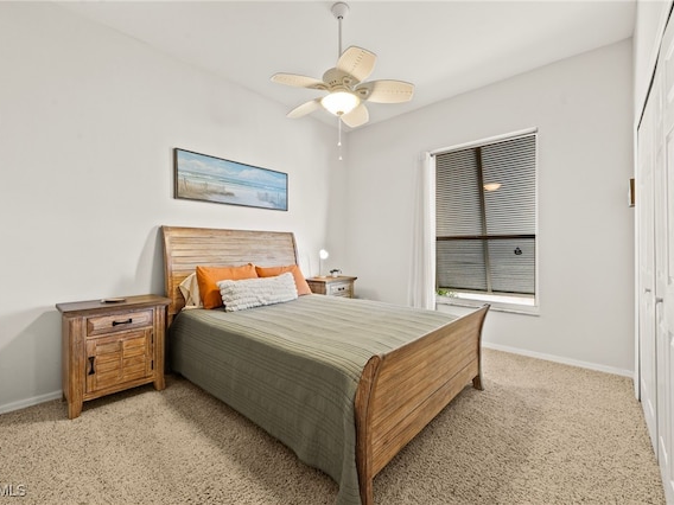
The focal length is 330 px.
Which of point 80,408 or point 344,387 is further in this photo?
point 80,408

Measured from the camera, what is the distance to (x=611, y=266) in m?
3.09

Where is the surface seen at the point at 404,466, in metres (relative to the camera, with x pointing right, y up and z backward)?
(0.35, -1.13, -1.73)

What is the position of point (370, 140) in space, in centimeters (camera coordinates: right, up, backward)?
(49, 167, -488)

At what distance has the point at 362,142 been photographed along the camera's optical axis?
499 cm

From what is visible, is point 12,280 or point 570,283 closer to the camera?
point 12,280

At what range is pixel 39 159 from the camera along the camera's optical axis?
2.36 metres

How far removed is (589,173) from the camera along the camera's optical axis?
3178 millimetres

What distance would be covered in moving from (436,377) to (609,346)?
2.16 meters

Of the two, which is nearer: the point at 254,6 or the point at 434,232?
the point at 254,6

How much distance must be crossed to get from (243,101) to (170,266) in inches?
82.1

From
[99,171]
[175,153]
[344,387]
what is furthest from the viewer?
[175,153]

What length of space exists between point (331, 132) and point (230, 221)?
2294 mm

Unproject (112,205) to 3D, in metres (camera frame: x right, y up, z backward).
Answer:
(-1.94, 0.40, -2.72)

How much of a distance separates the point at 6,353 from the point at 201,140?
94.1 inches

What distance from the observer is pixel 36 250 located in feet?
7.69

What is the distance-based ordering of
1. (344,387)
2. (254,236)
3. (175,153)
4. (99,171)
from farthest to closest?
(254,236) > (175,153) > (99,171) > (344,387)

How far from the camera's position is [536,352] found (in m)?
3.50

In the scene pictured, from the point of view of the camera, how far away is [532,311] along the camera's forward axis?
353 centimetres

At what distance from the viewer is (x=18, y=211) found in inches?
89.3

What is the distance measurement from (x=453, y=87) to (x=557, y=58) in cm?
97

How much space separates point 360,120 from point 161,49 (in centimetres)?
200

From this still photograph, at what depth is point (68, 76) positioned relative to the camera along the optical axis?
2497 mm
